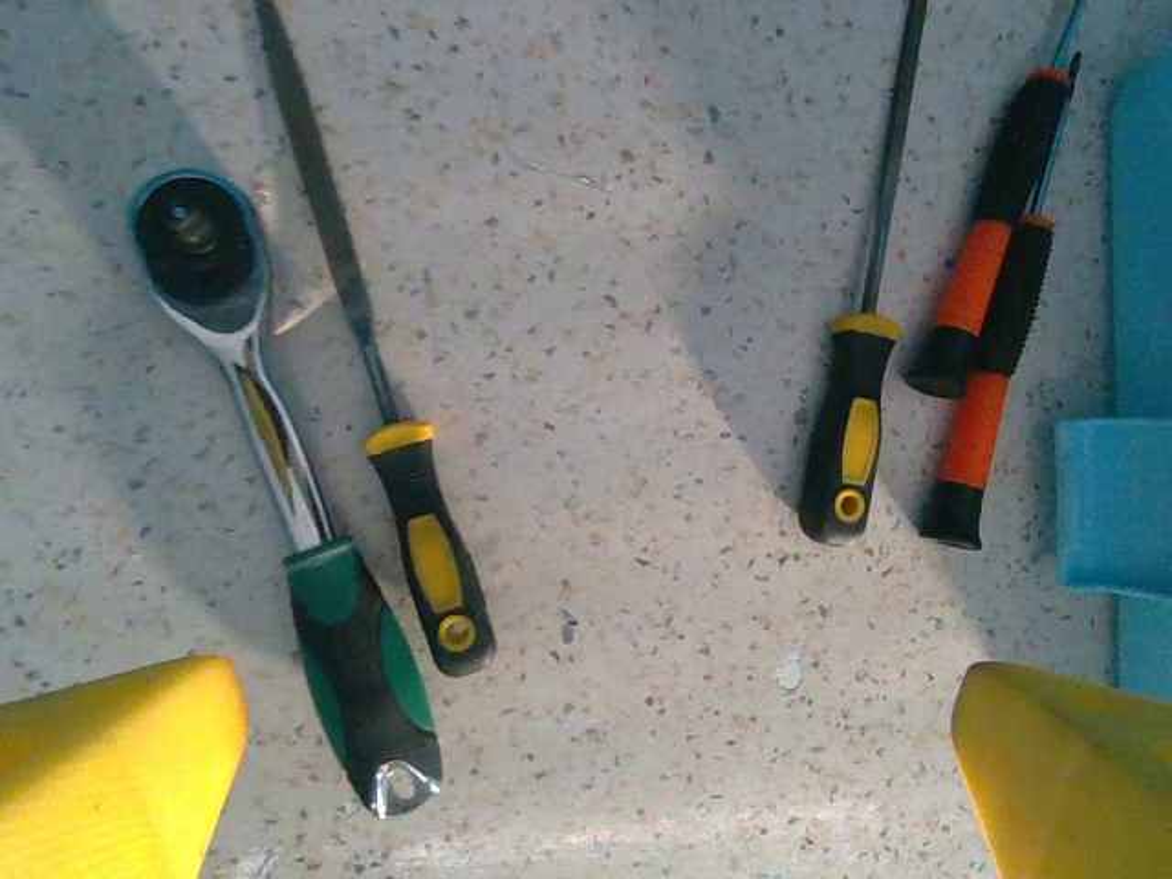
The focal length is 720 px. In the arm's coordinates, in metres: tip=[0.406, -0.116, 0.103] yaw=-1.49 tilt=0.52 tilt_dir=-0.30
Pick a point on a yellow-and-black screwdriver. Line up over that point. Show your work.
Yellow-and-black screwdriver: pixel (848, 429)
Going straight down, the gripper lands at: (524, 574)
Offset right in the picture ≈ 0.081 m
Offset up in the picture ≈ 0.037 m
Picture right, in the arm's axes = (cos(yaw), sin(yaw)) = (cos(-1.49), sin(-1.49)) = (0.081, -0.997)
Picture up, in the arm's axes = (-sin(yaw), cos(yaw)) = (0.997, 0.081)
Move = offset right × picture right + offset up × picture up = 0.081 × (0.081, -0.997) + 0.037 × (0.997, 0.081) = (0.043, -0.078) m
Goal = tip + move = (0.406, -0.116) + (0.043, -0.078) = (0.449, -0.194) m
Distance to move = √(0.043² + (-0.078)²) = 0.089 m
Lined up already (within 0.02 m)? 0.089 ≥ 0.02, so no
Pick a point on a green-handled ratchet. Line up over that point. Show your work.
Green-handled ratchet: pixel (193, 224)
Going straight down, the gripper lands at: (524, 574)
Offset right in the picture ≈ -0.074 m
Offset up in the picture ≈ 0.080 m
Picture right, in the arm's axes = (cos(yaw), sin(yaw)) = (cos(-1.49), sin(-1.49)) = (0.081, -0.997)
Picture up, in the arm's axes = (-sin(yaw), cos(yaw)) = (0.997, 0.081)
Move = offset right × picture right + offset up × picture up = -0.074 × (0.081, -0.997) + 0.080 × (0.997, 0.081) = (0.074, 0.080) m
Goal = tip + move = (0.406, -0.116) + (0.074, 0.080) = (0.480, -0.036) m
Distance to move = √(0.074² + 0.080²) = 0.109 m
Lined up already (within 0.02 m)? 0.109 ≥ 0.02, so no
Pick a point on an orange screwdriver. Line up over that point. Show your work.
Orange screwdriver: pixel (1022, 145)
Going straight down, the gripper lands at: (524, 574)
Offset right in the picture ≈ 0.134 m
Offset up in the picture ≈ 0.115 m
Picture right, in the arm's axes = (cos(yaw), sin(yaw)) = (cos(-1.49), sin(-1.49)) = (0.081, -0.997)
Picture up, in the arm's axes = (-sin(yaw), cos(yaw)) = (0.997, 0.081)
Move = offset right × picture right + offset up × picture up = 0.134 × (0.081, -0.997) + 0.115 × (0.997, 0.081) = (0.126, -0.124) m
Goal = tip + move = (0.406, -0.116) + (0.126, -0.124) = (0.532, -0.240) m
Distance to move = √(0.126² + (-0.124)²) = 0.177 m
Lined up already (within 0.02 m)? 0.177 ≥ 0.02, so no
